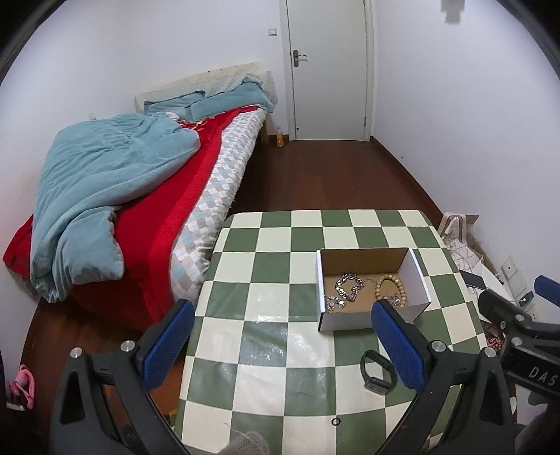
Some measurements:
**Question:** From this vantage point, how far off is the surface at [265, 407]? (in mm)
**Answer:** Roughly 236 mm.

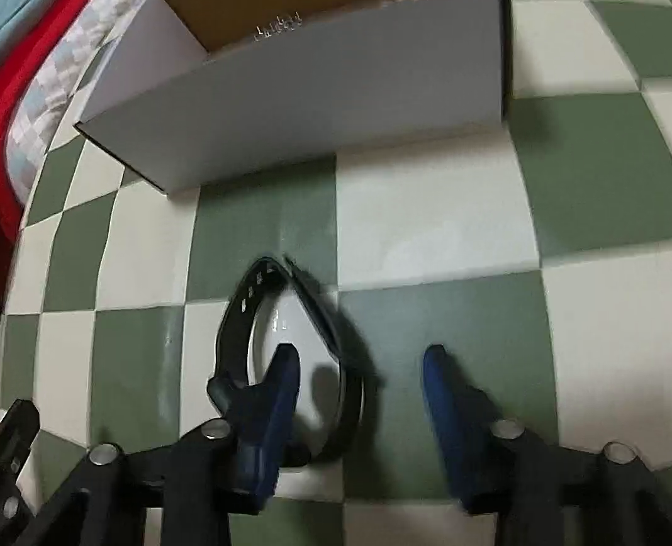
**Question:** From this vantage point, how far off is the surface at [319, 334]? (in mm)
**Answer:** Roughly 143 mm.

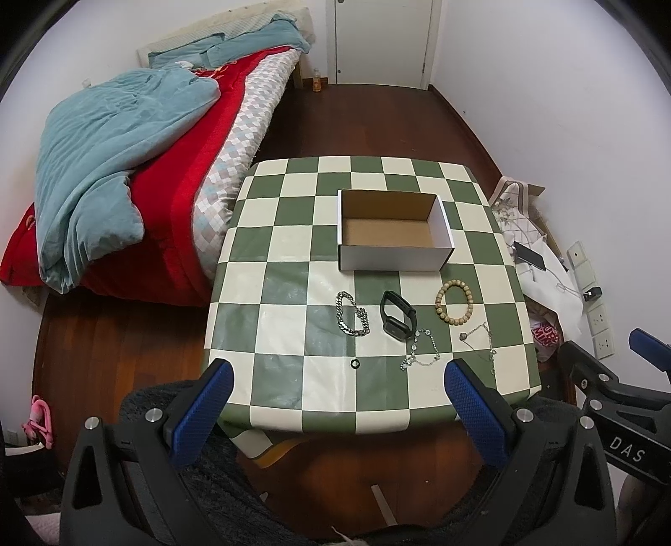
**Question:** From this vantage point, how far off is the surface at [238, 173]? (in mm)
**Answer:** Roughly 579 mm.

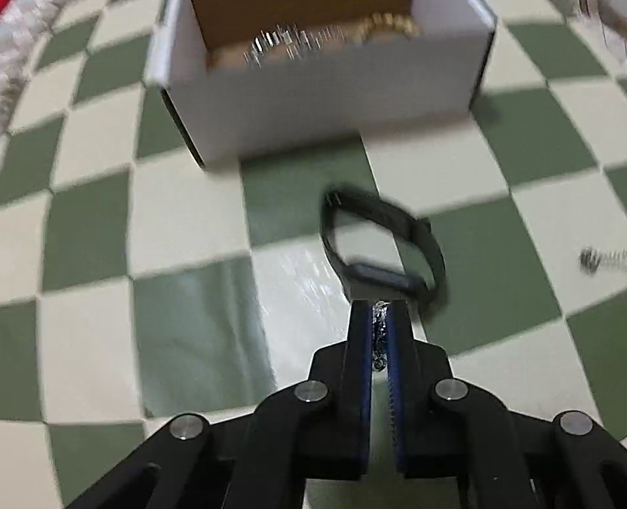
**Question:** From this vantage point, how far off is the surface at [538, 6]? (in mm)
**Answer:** Roughly 277 mm.

